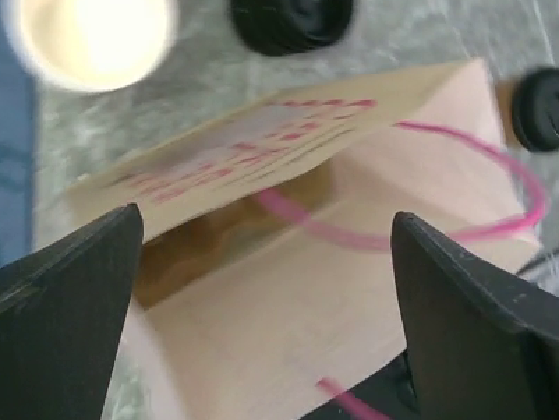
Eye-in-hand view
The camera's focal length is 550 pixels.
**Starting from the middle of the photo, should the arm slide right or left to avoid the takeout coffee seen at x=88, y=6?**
right

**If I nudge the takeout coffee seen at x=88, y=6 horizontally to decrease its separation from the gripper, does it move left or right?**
right

